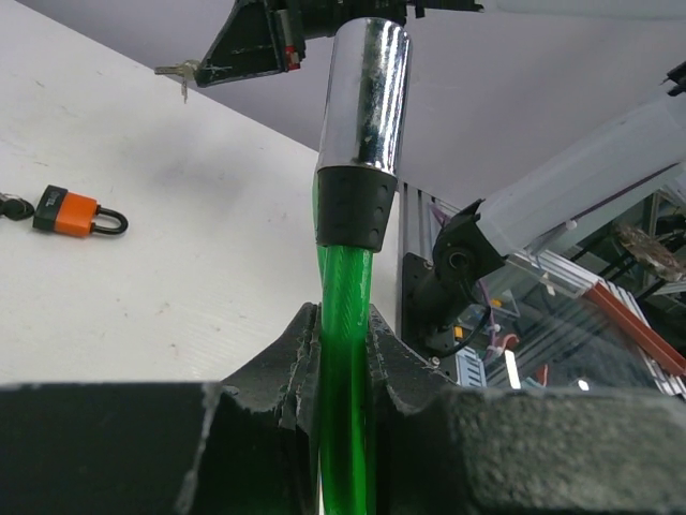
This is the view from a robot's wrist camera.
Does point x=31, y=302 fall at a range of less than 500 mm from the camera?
yes
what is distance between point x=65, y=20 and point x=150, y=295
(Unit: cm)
Roughly 55.4 cm.
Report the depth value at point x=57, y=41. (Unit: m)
About 0.578 m.
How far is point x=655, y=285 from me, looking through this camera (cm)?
I'd estimate 189.9 cm.
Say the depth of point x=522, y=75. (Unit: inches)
25.0 in from the camera.
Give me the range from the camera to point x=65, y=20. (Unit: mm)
About 650 mm from the camera.
